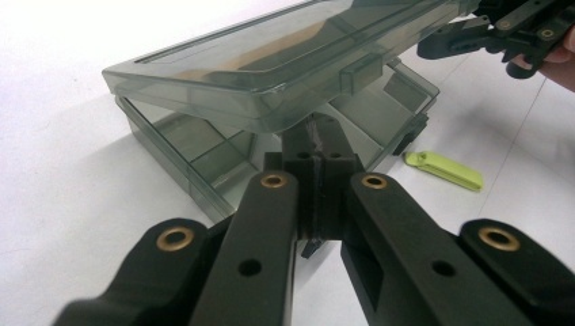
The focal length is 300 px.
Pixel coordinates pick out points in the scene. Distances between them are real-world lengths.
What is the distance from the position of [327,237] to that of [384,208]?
28mm

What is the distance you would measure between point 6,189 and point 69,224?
0.04m

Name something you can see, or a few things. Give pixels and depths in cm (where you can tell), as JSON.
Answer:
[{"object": "box lid", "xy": [285, 57]}, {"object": "compartmented tray", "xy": [204, 154], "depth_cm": 15.3}]

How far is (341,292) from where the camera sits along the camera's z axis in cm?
16.9

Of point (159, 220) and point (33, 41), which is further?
point (33, 41)

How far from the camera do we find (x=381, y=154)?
0.588ft

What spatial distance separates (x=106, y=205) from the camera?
0.539 ft

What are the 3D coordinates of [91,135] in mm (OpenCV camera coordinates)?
(-125, -18, 186)

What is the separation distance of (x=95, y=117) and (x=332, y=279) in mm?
184

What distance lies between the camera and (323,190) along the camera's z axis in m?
0.09

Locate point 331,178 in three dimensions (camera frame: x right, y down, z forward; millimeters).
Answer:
(13, 5, 88)

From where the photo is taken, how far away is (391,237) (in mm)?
61

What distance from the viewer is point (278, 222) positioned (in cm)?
6.6

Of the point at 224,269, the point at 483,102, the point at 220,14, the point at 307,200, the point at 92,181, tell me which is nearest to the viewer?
the point at 224,269

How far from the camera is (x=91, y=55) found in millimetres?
223

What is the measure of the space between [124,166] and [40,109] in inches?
2.74

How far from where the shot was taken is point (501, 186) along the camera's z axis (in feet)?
0.83

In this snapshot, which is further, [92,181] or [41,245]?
[92,181]
